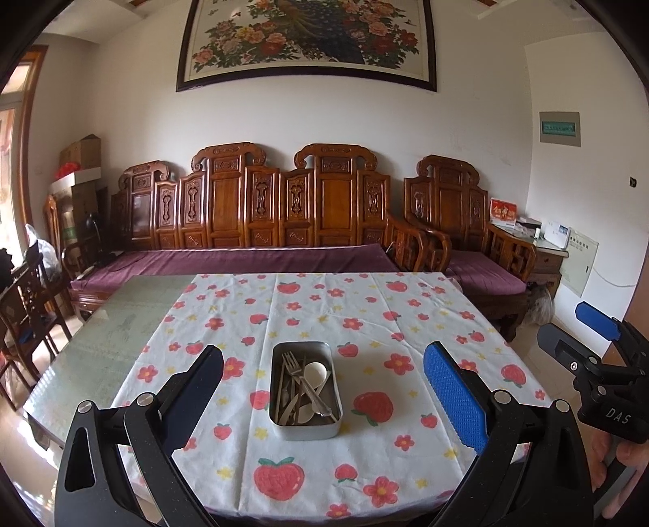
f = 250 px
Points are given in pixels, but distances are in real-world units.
**Question:** how far away is pixel (185,262) from pixel (527,356)
**Answer:** 221.5cm

**Question:** Which has the lower depth value, pixel (205,243) or pixel (403,249)?
**Answer:** pixel (403,249)

**Question:** How far back from the lens is pixel (472,273)?
**Answer:** 118.7cm

**Question:** please estimate depth for pixel (482,413)
**Answer:** 6.0cm

**Question:** In this picture, how far from the camera is pixel (185,262)?
**Answer:** 128.3cm

